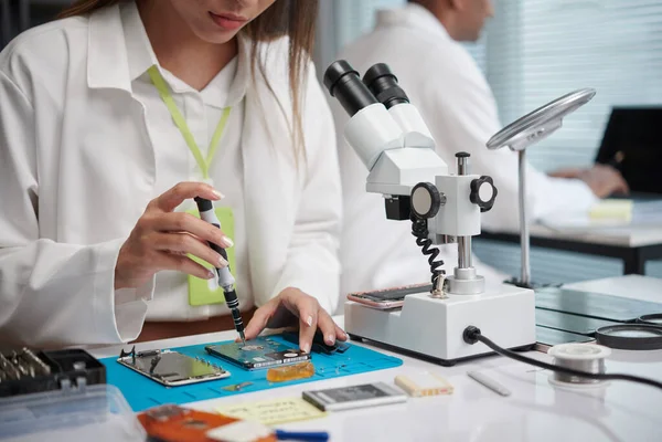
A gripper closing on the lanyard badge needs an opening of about 6 cm.
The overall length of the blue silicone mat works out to 32 cm.
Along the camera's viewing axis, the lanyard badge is 179 cm out.
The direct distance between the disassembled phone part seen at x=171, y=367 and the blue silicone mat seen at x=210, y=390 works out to 9 cm.
